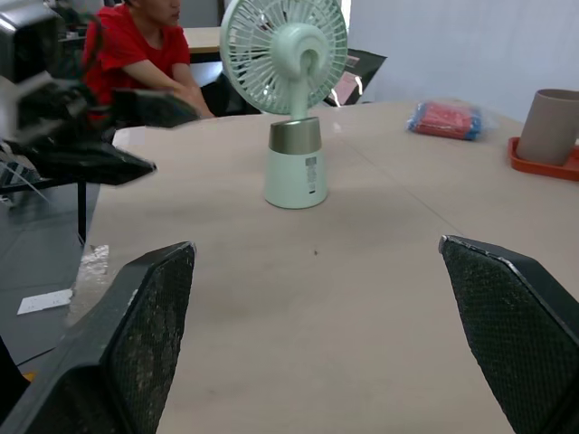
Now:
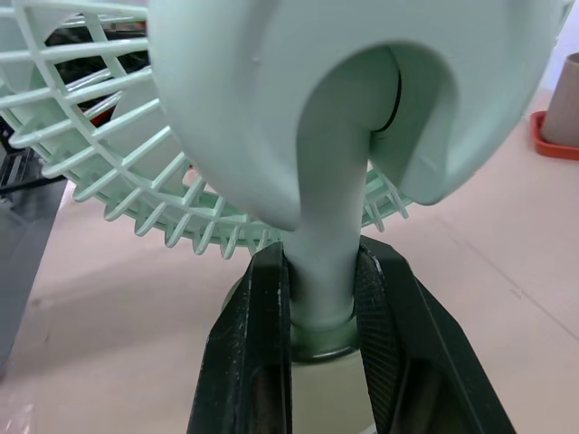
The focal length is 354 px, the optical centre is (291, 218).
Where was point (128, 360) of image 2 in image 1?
hidden
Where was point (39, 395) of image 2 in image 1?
hidden
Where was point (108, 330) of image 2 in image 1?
hidden
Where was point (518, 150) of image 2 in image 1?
[493, 164]
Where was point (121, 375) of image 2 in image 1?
hidden
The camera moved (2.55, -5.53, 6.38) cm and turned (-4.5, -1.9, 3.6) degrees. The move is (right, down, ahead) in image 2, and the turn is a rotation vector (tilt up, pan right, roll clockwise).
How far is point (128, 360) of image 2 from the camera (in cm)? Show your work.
Match in image 1: hidden, so can't triangulate
Depth: about 24.7 cm
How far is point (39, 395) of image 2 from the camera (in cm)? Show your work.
Match in image 1: hidden, so can't triangulate
Depth: about 23.3 cm
